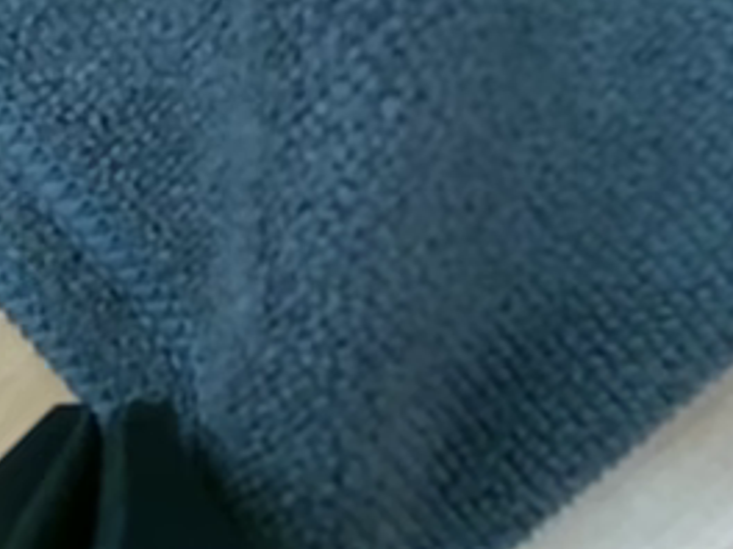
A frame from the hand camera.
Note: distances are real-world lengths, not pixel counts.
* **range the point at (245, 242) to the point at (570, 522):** 5.3cm
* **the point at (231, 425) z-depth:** 10.6cm
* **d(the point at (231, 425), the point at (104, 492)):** 1.6cm
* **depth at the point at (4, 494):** 8.8cm
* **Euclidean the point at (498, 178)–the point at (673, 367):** 2.5cm
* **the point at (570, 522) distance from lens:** 13.0cm
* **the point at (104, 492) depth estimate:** 9.4cm
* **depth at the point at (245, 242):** 10.3cm
